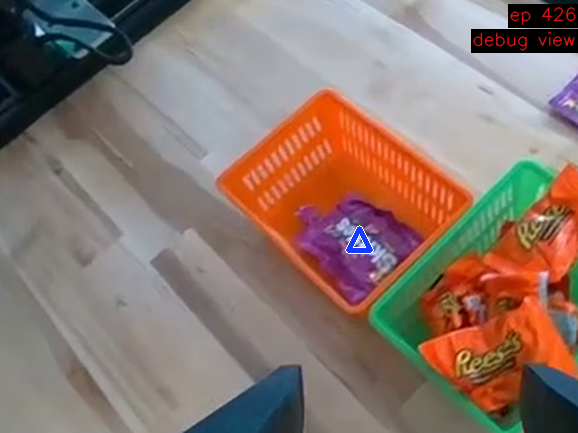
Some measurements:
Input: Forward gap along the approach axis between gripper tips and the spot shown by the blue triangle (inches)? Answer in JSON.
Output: {"answer_in": 11.6}
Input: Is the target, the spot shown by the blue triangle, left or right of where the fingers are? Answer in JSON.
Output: {"answer": "left"}
